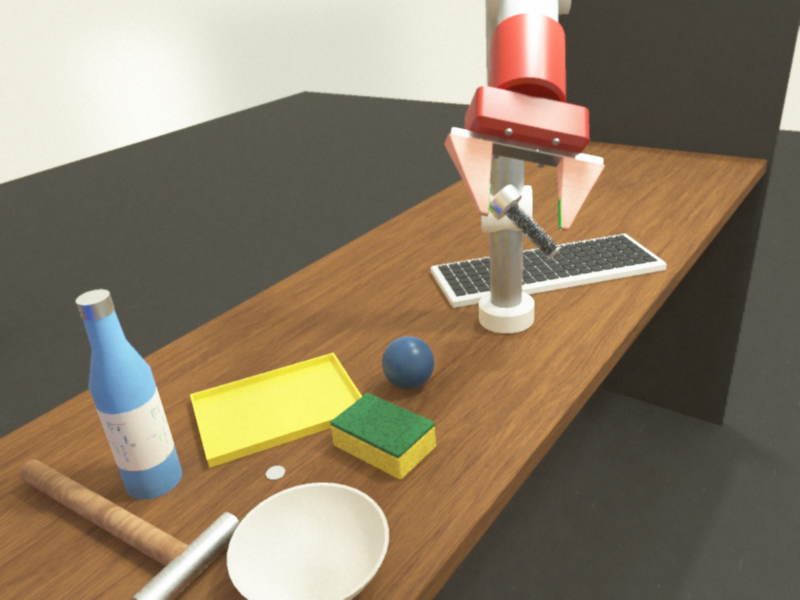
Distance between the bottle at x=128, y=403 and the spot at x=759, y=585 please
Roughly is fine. Approximately 1378 mm
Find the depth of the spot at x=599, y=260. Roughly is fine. Approximately 1097 mm
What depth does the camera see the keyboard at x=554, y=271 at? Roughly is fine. Approximately 1078 mm
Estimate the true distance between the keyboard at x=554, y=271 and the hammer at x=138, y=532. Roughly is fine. Approximately 714 mm
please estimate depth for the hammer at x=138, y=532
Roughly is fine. Approximately 645 mm
